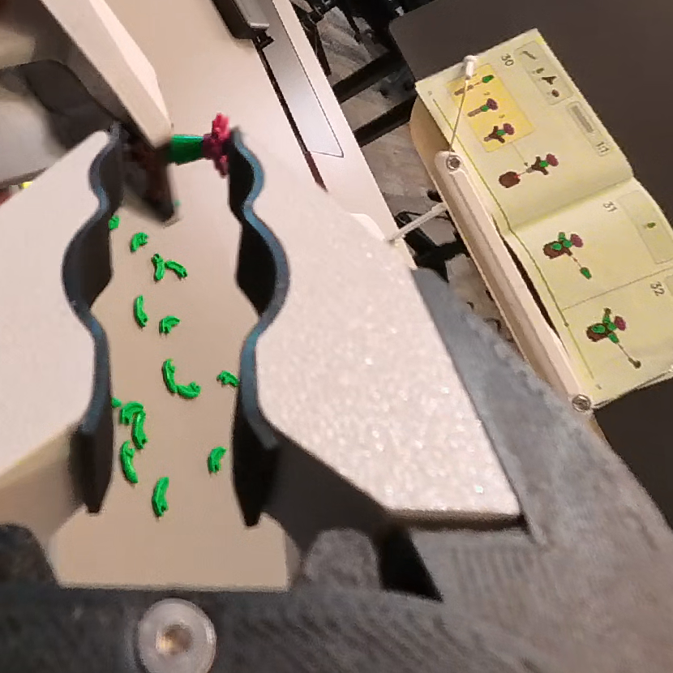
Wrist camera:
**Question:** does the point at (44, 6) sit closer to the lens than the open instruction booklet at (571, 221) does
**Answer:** yes

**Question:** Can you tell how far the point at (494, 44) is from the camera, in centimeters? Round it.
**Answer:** about 53 centimeters

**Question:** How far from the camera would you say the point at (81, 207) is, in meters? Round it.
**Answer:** about 0.10 meters

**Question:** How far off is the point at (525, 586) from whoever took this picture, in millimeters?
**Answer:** about 69 millimeters

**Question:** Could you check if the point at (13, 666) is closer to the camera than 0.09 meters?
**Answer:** yes

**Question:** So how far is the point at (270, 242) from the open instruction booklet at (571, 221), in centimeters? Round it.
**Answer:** about 48 centimeters

